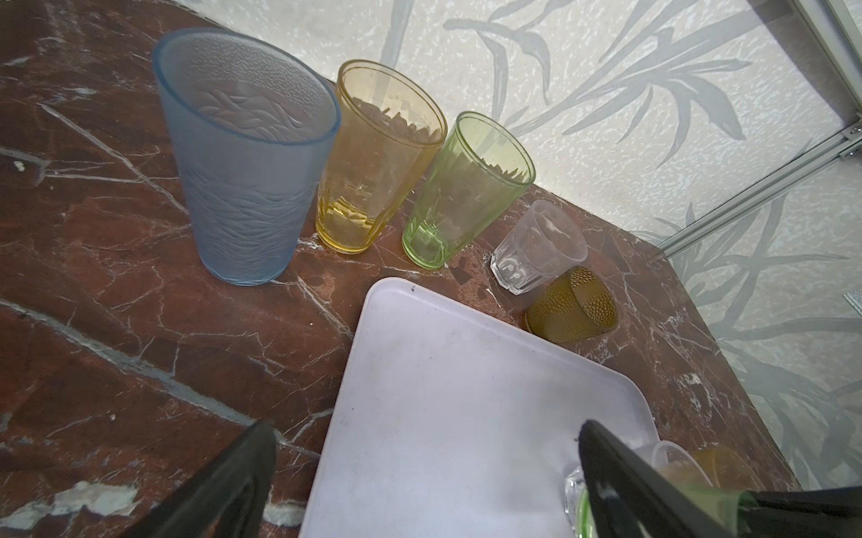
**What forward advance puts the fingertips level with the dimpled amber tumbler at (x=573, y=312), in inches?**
7.8 inches

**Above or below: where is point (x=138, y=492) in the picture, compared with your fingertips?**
below

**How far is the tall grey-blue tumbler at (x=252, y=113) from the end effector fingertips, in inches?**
8.5 inches

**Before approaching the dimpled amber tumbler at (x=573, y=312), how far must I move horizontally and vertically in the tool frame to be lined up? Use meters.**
right 0.150 meters, down 0.093 meters

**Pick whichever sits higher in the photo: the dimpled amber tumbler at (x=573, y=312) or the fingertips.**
the dimpled amber tumbler at (x=573, y=312)

